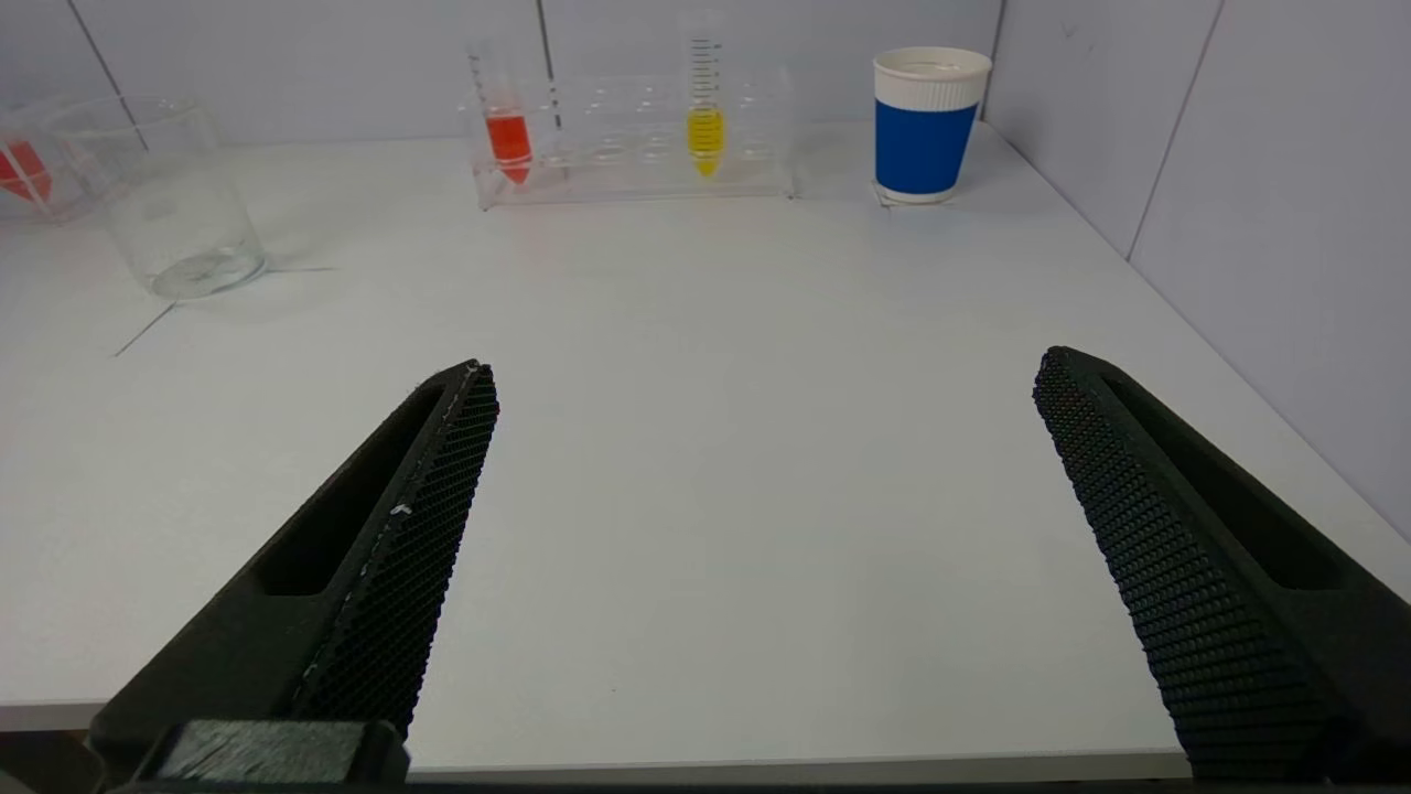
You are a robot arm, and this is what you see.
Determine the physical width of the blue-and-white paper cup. 6.3 cm.
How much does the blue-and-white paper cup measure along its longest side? 10.8 cm.
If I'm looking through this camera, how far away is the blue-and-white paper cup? 45.3 cm.
